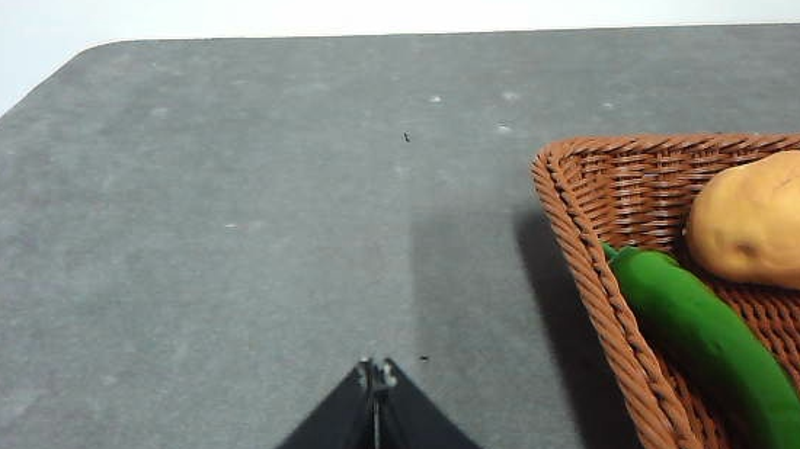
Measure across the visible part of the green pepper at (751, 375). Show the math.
Real size ≈ 3.0 cm
Opposite edges: (708, 403), (776, 361)
Size in the image = √((776 − 708)² + (403 − 361)²) = 80 px
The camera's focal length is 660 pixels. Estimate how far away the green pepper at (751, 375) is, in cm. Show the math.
Depth = focal length × real size ÷ size in the image = 660 × 3.0 ÷ 80 = 24.8 cm
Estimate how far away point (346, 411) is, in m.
0.11
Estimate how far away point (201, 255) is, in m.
0.38
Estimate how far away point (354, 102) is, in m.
0.58
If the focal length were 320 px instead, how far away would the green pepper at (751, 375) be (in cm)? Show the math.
Depth = focal length × real size ÷ size in the image = 320 × 3.0 ÷ 80 = 12.0 cm
